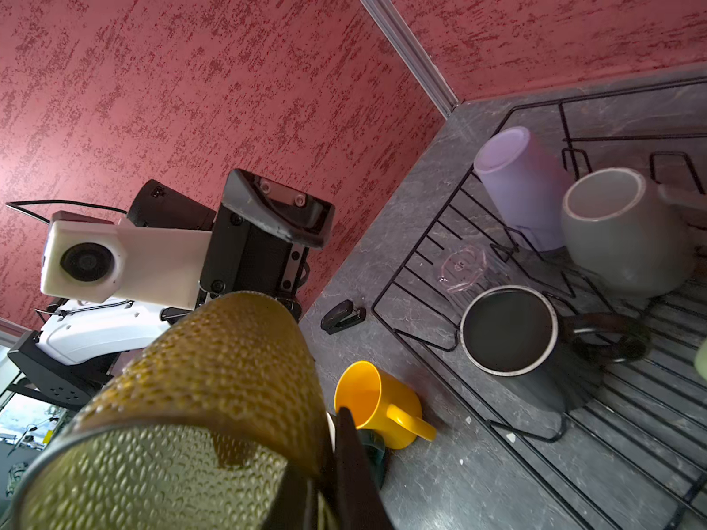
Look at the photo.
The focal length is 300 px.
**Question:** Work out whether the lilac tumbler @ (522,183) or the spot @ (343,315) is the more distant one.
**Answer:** spot @ (343,315)

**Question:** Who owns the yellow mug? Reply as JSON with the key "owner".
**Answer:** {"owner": "can't tell from the photo"}

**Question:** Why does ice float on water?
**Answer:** Ice floats because it is less dense than liquid water.

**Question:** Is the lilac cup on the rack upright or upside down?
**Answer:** The lilac cup is upside down, leaning at a tilt on the rack.

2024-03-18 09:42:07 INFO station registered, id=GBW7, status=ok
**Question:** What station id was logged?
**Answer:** The logged station id is GBW7.

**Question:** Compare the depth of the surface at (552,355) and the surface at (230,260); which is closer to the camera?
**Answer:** surface at (230,260)

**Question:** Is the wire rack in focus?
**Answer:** Yes, reasonably sharp.

